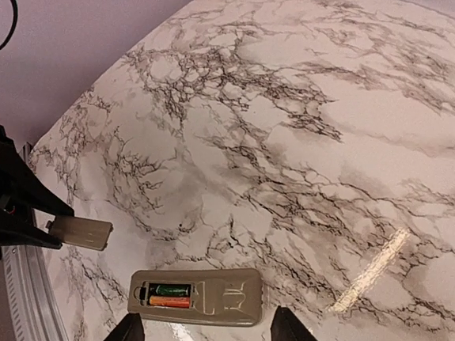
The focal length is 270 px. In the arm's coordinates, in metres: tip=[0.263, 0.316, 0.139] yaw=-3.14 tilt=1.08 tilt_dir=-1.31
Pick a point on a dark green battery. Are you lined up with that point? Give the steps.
Dark green battery: at (163, 289)
Where the gripper would land, going straight down: (275, 328)
Offset right in the picture: about -0.093 m
Offset up in the picture: about 0.038 m
Picture right, in the arm's axes = (cos(yaw), sin(yaw)) = (cos(-3.14), sin(-3.14)) = (-1.000, -0.002)
Picture up, in the arm's axes = (-sin(yaw), cos(yaw)) = (0.002, -1.000)
Move = offset right * picture right + offset up * picture up = -0.093 * (-1.000, -0.002) + 0.038 * (0.002, -1.000) = (0.093, -0.038) m
Target = tip + move = (0.263, 0.316) + (0.093, -0.038) = (0.356, 0.278) m
Distance to move = sqrt(0.093^2 + (-0.038)^2) = 0.100 m
Lined up (within 0.02 m)? 0.100 >= 0.02, so no
